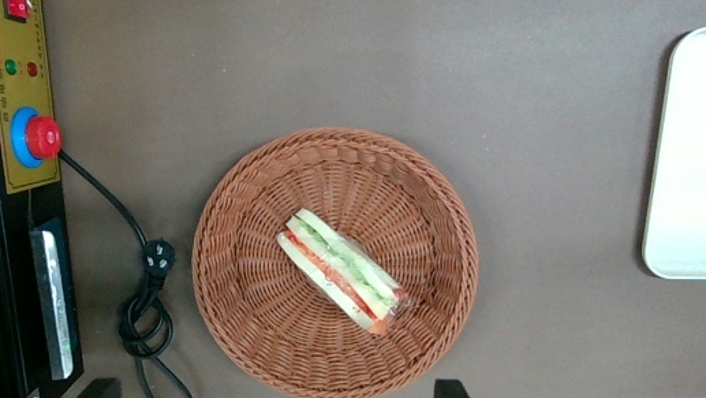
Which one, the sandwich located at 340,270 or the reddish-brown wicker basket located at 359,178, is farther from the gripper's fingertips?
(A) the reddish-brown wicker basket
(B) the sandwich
A
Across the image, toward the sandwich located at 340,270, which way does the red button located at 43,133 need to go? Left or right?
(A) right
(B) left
A
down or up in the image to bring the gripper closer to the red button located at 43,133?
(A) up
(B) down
A
